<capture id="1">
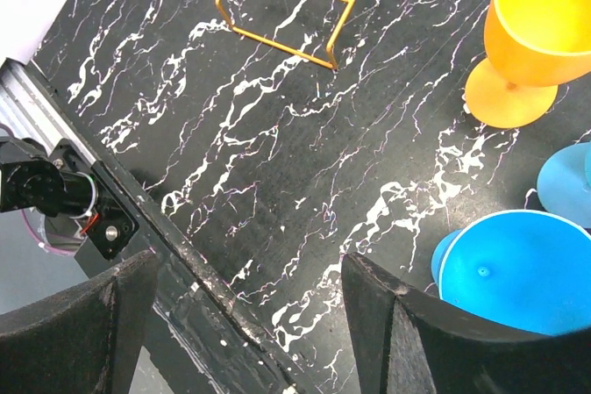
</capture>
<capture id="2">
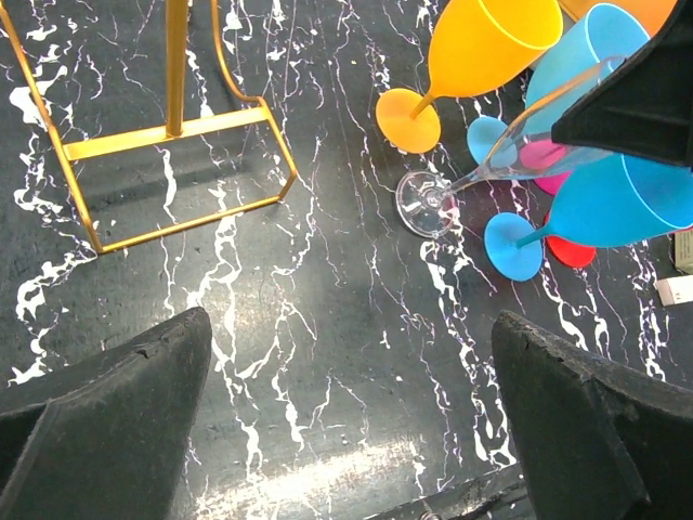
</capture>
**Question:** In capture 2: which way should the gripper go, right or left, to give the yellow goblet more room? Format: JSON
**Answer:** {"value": "left"}

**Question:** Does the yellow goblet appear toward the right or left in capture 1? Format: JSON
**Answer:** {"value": "right"}

